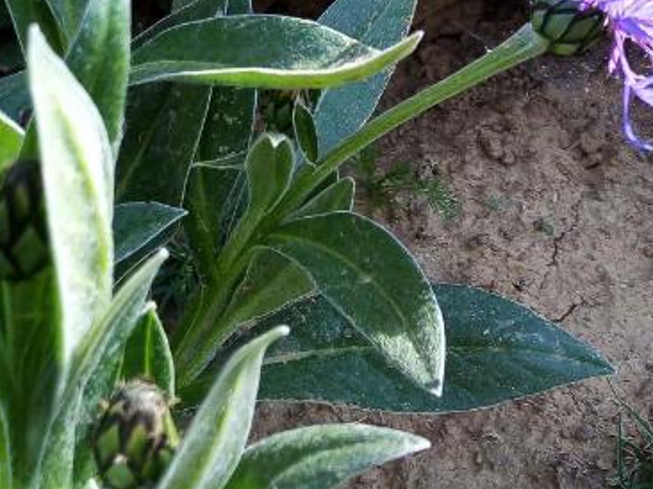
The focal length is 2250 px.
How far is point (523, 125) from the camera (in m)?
0.51
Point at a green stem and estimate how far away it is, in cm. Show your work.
Position in the image: (316, 175)
Opposite edges: (177, 350), (527, 25)
Span in the image = sqrt((527 - 177)^2 + (350 - 25)^2) = 478 px
Real span ≈ 7.9 cm
Depth = focal length * real span / span in the image = 2250 * 7.9 / 478 = 37.2 cm
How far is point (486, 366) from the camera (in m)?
0.39
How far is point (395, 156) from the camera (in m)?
0.50
